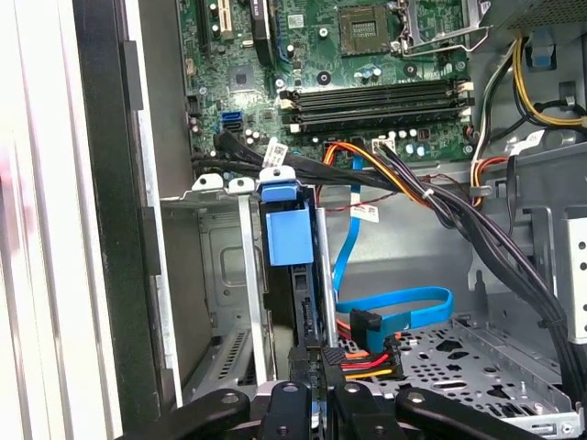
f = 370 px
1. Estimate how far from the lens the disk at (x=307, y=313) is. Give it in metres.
I'd say 0.184 metres.
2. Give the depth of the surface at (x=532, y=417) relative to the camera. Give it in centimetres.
Roughly 17.0 centimetres.
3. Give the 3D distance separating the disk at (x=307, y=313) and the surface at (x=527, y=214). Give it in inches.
Just about 7.2 inches.
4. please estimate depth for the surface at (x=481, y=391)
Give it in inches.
Estimated at 8.5 inches.
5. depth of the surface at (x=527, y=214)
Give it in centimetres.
Somewhere near 25.7 centimetres.
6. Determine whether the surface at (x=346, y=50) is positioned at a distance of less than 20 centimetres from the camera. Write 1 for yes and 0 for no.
0
